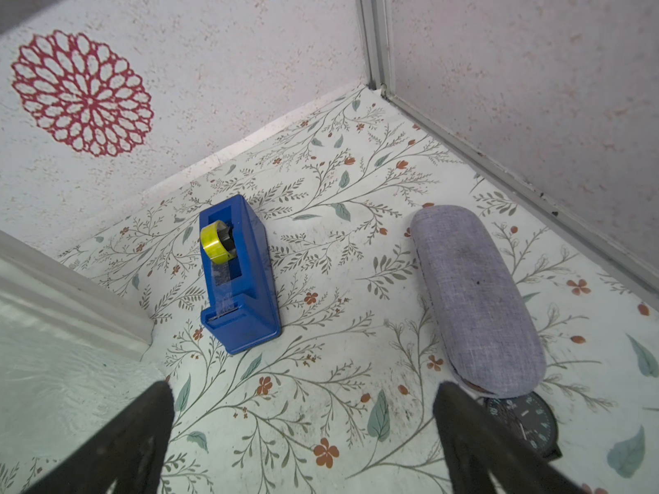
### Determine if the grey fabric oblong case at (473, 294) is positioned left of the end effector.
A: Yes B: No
B

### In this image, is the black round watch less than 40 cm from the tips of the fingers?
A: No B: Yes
B

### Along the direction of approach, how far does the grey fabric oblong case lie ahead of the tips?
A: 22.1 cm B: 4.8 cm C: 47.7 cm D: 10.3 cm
D

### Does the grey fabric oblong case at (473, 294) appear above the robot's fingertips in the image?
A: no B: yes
B

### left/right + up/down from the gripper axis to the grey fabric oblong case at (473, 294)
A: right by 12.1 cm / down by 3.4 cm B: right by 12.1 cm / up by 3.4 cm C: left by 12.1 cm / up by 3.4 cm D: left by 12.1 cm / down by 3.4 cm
A

